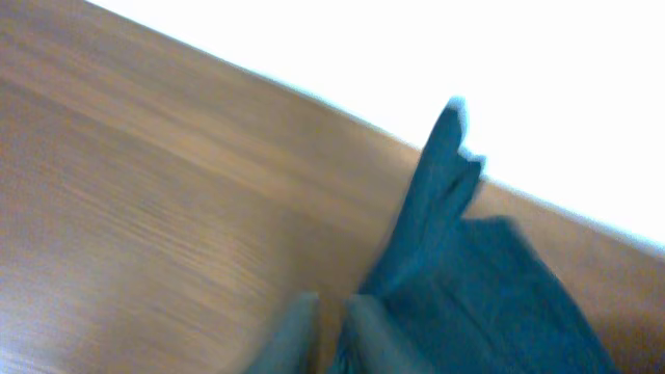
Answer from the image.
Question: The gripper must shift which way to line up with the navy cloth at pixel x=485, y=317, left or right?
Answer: Right.

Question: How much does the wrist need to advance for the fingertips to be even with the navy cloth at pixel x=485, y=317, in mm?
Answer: 208 millimetres.

